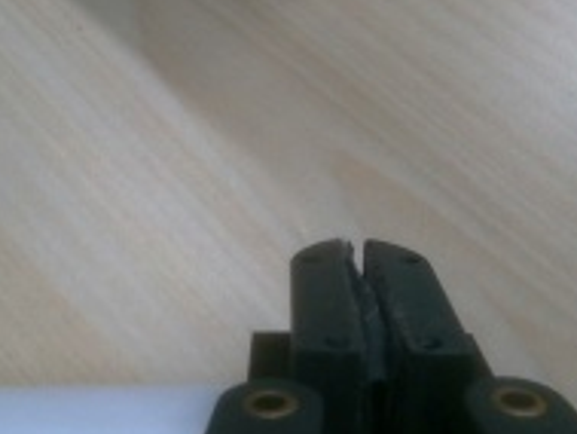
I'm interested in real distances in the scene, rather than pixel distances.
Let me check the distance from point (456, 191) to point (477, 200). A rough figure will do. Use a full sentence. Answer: Point (477, 200) lies at a distance from point (456, 191) of about 5 millimeters.
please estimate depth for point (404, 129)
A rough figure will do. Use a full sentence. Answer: From the look of it, point (404, 129) is 160 millimeters from the camera.
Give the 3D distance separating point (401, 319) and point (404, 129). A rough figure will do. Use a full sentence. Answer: The distance from point (401, 319) to point (404, 129) is 86 millimeters.
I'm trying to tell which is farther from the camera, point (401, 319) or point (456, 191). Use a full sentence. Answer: Given point (401, 319) and point (456, 191), the farther one from the lens is point (456, 191).
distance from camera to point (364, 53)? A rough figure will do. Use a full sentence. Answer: The distance between the lens and point (364, 53) is 171 millimeters.
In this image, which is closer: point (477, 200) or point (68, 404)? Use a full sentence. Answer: Out of point (477, 200) and point (68, 404), closest to the camera is point (68, 404).
